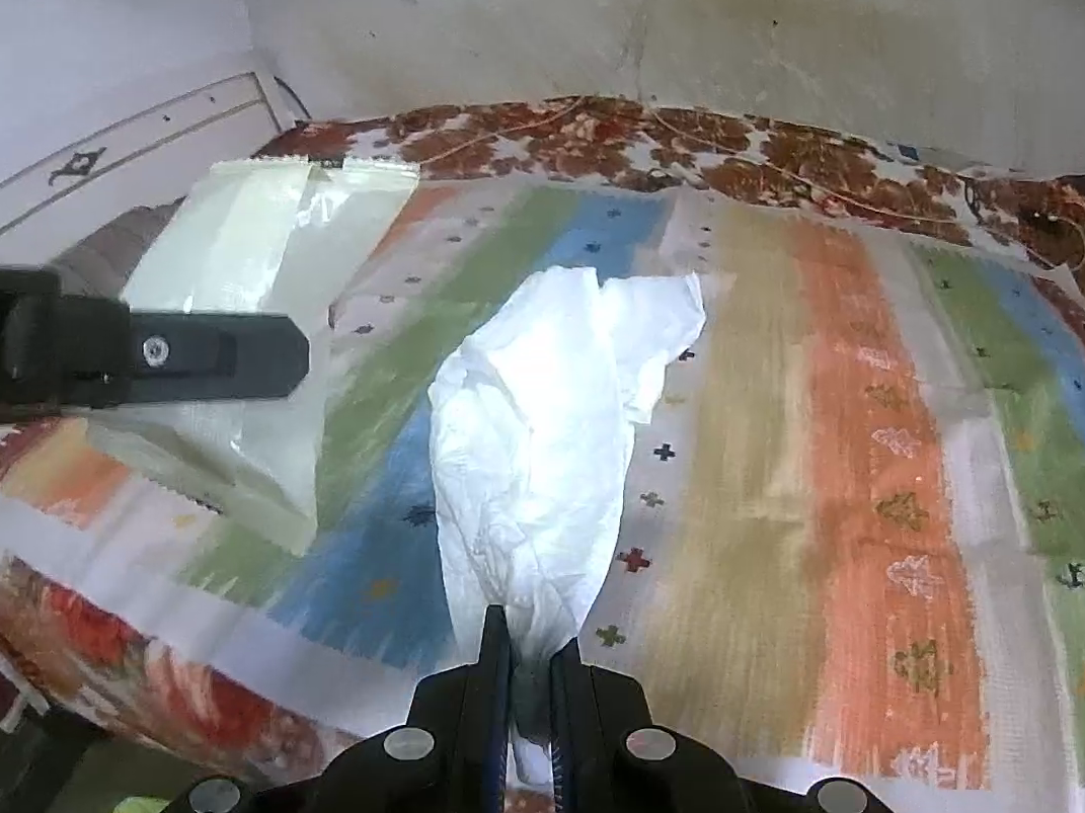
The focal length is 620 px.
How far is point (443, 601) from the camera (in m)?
0.36
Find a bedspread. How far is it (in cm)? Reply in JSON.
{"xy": [955, 531], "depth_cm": 37.5}
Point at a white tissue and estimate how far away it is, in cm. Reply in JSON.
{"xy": [539, 402], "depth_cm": 14.6}
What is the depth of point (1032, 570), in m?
0.33
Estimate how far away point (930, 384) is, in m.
0.50
